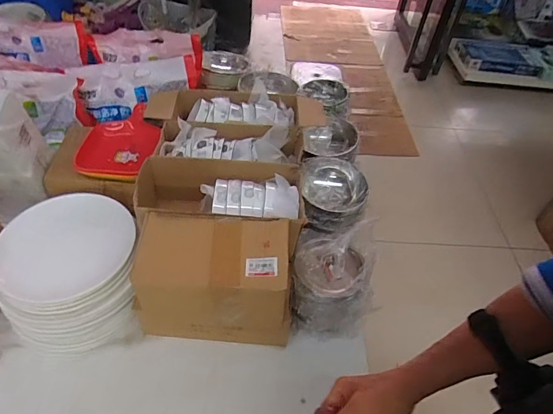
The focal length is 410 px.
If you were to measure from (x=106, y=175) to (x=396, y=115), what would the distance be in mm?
1816

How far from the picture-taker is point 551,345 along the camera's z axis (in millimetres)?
418

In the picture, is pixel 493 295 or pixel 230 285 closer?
pixel 230 285

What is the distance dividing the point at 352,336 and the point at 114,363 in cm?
42.3

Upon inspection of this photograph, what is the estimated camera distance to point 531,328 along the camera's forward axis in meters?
0.425

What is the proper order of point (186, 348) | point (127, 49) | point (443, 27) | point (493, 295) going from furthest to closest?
point (443, 27)
point (493, 295)
point (127, 49)
point (186, 348)

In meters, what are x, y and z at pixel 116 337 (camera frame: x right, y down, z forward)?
(-0.289, 0.237, 0.733)

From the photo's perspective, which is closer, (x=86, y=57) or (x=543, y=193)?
(x=86, y=57)

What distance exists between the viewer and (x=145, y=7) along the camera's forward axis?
2.292m

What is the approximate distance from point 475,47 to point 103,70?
2.354 m

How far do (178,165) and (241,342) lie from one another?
0.353 metres

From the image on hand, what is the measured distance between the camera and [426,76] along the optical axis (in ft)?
8.254

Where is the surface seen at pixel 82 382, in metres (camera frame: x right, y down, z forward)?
(-0.331, 0.300, 0.692)

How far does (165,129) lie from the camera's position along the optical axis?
80.8 centimetres

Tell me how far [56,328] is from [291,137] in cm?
55.5

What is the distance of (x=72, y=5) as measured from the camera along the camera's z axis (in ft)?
7.679

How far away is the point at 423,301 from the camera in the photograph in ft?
5.462

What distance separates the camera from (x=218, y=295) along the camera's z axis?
59.1 centimetres

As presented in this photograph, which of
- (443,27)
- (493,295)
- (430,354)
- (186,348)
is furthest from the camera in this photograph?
(443,27)

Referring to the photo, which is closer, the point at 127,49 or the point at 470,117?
the point at 127,49

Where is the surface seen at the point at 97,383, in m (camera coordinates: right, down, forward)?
(-0.305, 0.302, 0.692)

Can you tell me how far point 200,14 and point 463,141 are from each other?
5.086ft

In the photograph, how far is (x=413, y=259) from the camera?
1.636m
